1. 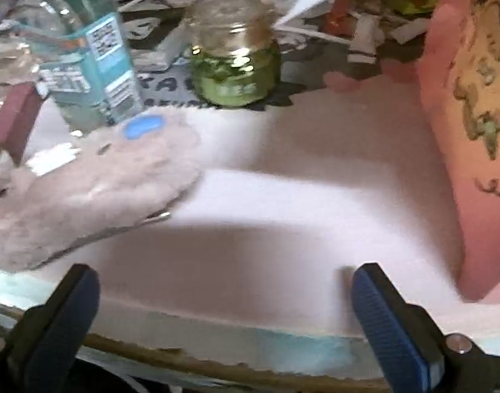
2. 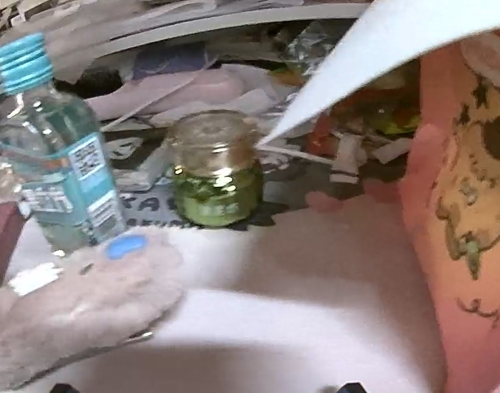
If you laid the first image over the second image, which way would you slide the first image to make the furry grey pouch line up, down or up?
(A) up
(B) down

(B) down

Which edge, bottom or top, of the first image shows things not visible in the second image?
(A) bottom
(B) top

(A) bottom

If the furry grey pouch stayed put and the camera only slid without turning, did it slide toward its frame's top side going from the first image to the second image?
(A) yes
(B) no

(A) yes

